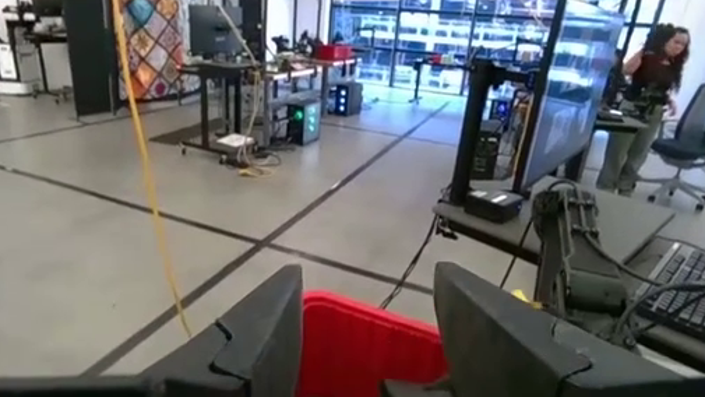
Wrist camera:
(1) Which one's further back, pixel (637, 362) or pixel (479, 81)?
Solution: pixel (479, 81)
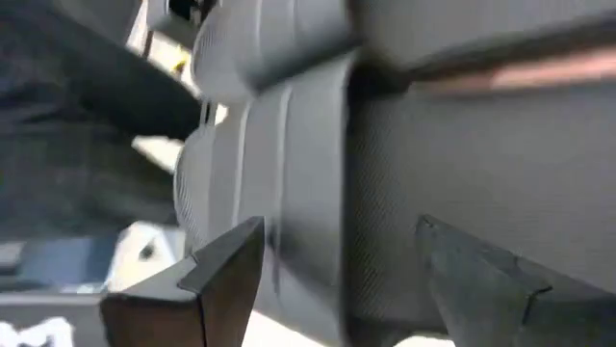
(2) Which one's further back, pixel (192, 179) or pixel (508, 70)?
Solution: pixel (192, 179)
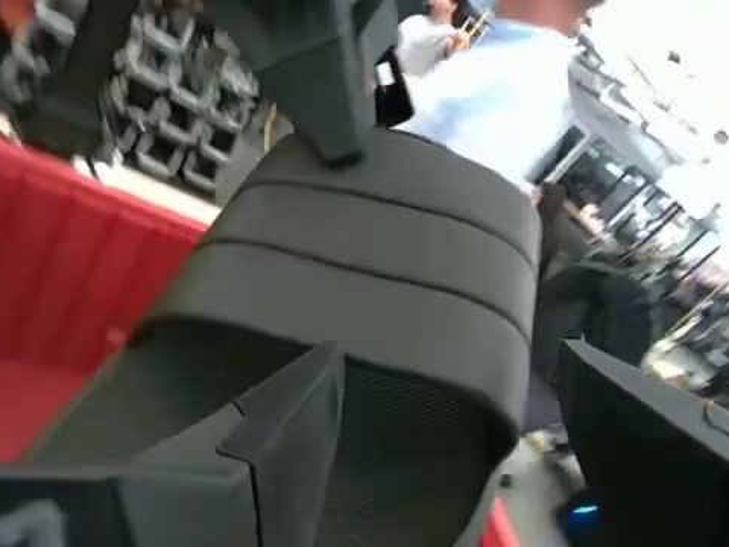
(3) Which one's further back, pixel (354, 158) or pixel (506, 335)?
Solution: pixel (354, 158)
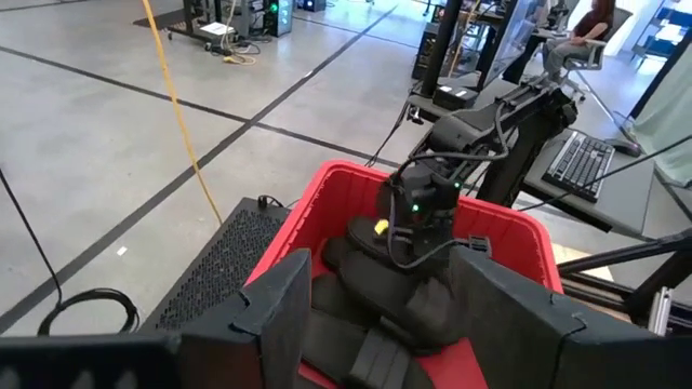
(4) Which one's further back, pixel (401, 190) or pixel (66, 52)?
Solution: pixel (66, 52)
